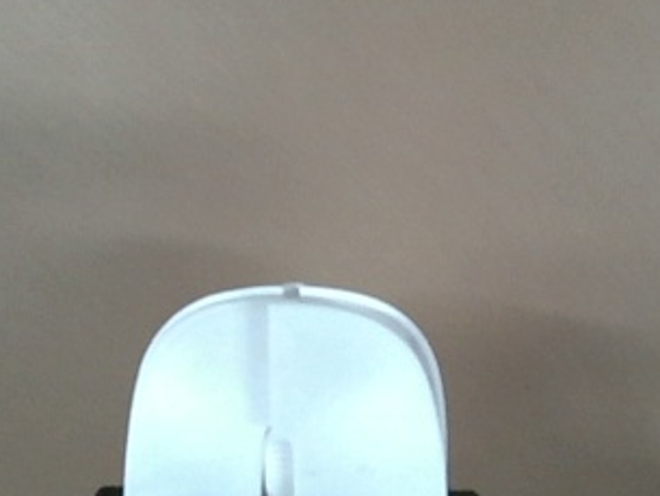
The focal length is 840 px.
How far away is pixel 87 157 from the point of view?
229mm

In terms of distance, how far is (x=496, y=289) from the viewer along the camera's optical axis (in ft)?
0.711

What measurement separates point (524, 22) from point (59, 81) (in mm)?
124

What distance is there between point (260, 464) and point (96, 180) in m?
0.120

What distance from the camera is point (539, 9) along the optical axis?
0.208 meters

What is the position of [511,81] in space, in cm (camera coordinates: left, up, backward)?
(-4.6, 4.2, -21.1)

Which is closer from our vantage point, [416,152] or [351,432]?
[351,432]

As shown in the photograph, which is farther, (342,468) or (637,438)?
(637,438)

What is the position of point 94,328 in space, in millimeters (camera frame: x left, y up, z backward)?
(65, -22, -234)

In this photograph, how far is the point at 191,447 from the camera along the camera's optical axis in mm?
137

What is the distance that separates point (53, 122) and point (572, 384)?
0.155 m

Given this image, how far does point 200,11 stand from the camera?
22.0 cm

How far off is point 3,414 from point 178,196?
0.082m

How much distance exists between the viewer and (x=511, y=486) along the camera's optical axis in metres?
0.222

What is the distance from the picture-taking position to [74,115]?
0.228 meters

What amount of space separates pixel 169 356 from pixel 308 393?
2.4cm

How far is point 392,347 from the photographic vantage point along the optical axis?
0.442 ft

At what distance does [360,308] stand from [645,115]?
0.110 metres

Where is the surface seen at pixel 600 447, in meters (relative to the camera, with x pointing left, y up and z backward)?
(-0.070, -0.052, -0.217)

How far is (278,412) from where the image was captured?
13.5cm
